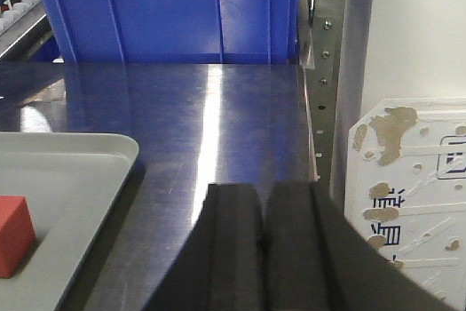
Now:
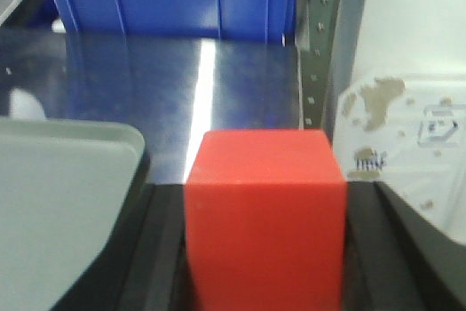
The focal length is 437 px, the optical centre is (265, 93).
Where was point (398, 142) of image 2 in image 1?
[415, 177]
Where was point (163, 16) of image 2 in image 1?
[164, 42]
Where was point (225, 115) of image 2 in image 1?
[228, 126]
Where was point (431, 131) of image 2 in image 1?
[450, 163]
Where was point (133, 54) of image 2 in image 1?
[132, 78]
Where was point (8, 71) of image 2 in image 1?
[2, 98]
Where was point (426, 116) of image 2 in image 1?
[443, 148]
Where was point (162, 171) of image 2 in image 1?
[160, 180]
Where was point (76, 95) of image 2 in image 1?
[71, 115]
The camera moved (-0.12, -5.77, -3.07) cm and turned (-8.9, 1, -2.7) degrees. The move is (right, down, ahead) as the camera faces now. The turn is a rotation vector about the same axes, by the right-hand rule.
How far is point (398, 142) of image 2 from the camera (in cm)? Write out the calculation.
Same point in image 1: (415, 177)
Lens distortion: small
Without the rotation = (415, 177) rotated by (8.9, -1, 2.7) degrees = (401, 114)
Shift in y = 114 - 142 = -28 px
Pixels from centre = 114 - 93 = 21 px
Depth = (focal length × move down - pixels from centre × move ahead) / shift = (437 × (-5.77) - 21 × (-3.07)) / (-28) = (-2521.49 - (-64.47)) / (-28) = -2457.02 / (-28) = 87.8 cm
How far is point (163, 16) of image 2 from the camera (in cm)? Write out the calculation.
Same point in image 1: (164, 42)
Lens distortion: small
Without the rotation = (164, 42) rotated by (8.9, -1, 2.7) degrees = (157, -34)
Shift in y = -34 - 16 = -50 px
Pixels from centre = -34 - 93 = -127 px
Depth = (focal length × move down - pixels from centre × move ahead) / shift = (437 × (-5.77) - (-127) × (-3.07)) / (-50) = (-2521.49 - 389.89) / (-50) = -2911.38 / (-50) = 58.2 cm
